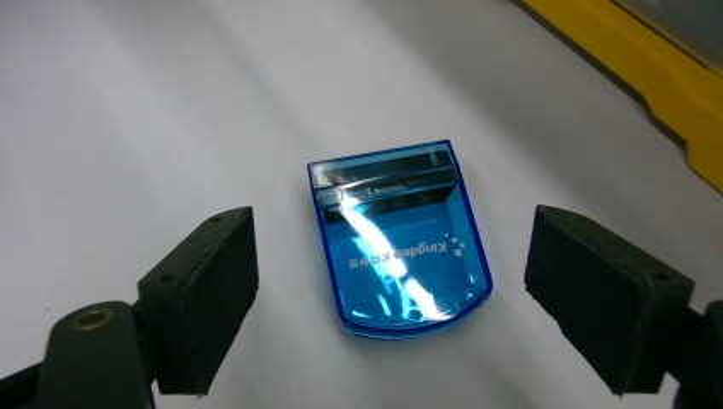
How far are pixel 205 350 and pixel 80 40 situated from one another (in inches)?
6.92

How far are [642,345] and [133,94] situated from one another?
187 mm

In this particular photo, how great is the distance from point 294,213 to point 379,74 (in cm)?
7.4

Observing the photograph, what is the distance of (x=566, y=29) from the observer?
16.2cm

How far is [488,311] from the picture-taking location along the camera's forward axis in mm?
125

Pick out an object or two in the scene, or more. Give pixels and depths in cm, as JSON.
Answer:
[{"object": "blue case", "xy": [394, 241], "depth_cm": 11.4}]

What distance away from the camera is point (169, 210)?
137 mm

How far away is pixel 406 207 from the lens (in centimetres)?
11.7

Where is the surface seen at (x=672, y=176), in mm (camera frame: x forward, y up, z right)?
(145, 11, 124)

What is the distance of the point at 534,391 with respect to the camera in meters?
0.116

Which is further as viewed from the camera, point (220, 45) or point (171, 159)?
point (220, 45)

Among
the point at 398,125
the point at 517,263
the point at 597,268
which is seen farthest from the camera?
the point at 398,125

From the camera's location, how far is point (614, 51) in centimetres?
15.0

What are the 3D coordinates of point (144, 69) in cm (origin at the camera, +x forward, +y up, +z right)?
(16.3, 6.0, -9.6)

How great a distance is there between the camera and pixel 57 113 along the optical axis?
0.153 metres

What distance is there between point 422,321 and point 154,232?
99 millimetres

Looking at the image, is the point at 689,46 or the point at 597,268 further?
the point at 689,46

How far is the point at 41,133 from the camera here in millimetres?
149
